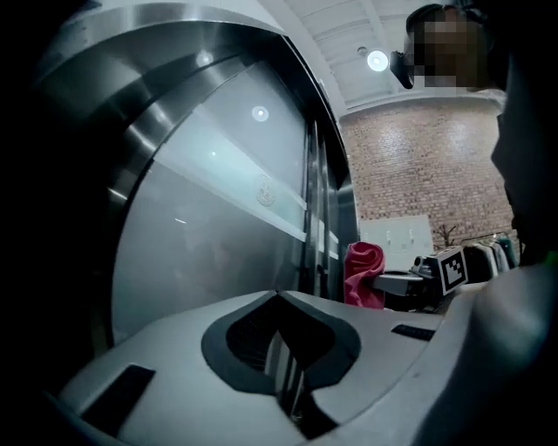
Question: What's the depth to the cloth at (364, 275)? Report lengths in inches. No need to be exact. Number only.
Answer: 7

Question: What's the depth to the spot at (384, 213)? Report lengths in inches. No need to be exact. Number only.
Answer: 62

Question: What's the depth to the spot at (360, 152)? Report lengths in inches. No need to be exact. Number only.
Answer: 86

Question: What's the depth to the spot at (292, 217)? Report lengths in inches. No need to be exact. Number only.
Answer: 26

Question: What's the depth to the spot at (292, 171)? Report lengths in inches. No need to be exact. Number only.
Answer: 29

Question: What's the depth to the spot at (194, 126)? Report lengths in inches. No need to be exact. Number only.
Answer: 12

